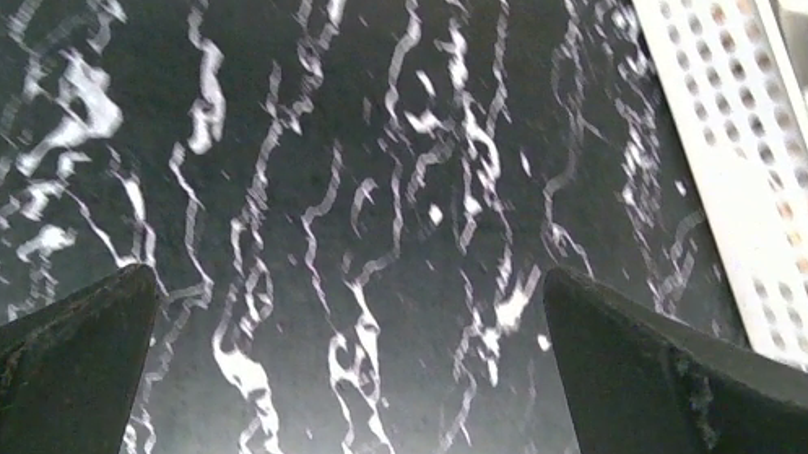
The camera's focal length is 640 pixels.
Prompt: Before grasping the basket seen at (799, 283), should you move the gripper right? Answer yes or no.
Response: Yes.

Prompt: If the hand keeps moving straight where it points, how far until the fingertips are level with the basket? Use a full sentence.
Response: The fingertips would come level with the basket after a forward move of 9.6 cm.

